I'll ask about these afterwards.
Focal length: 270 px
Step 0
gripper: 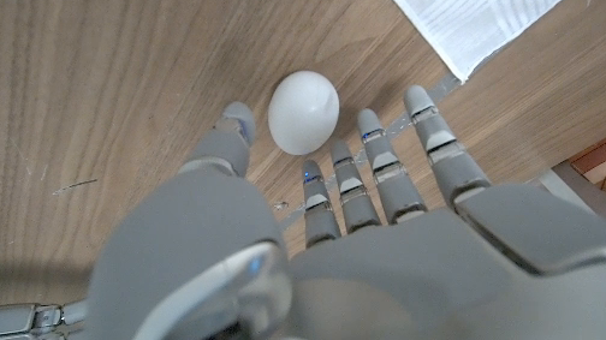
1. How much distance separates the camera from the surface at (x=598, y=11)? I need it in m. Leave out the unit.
0.183
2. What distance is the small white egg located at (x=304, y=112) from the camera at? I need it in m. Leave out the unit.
0.154
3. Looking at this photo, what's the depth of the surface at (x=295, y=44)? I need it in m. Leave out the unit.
0.159
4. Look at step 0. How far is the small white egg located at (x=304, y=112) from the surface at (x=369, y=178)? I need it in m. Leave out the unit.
0.153
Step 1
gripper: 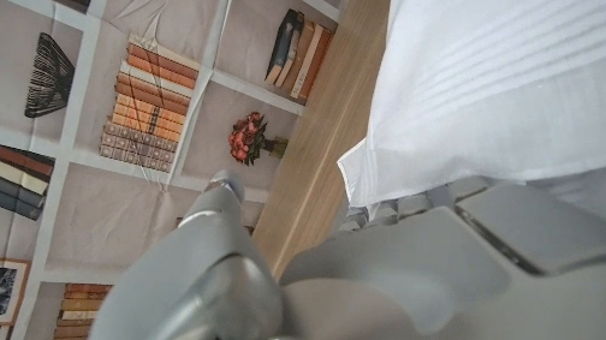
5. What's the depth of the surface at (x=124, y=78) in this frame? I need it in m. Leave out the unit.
0.410
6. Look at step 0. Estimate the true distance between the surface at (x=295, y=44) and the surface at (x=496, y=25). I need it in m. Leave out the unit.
0.136
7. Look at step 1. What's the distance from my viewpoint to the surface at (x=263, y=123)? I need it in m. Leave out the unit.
0.500
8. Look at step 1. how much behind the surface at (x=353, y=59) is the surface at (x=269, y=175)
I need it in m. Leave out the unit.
0.159
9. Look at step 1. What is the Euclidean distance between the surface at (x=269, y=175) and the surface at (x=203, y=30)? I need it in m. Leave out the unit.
0.263
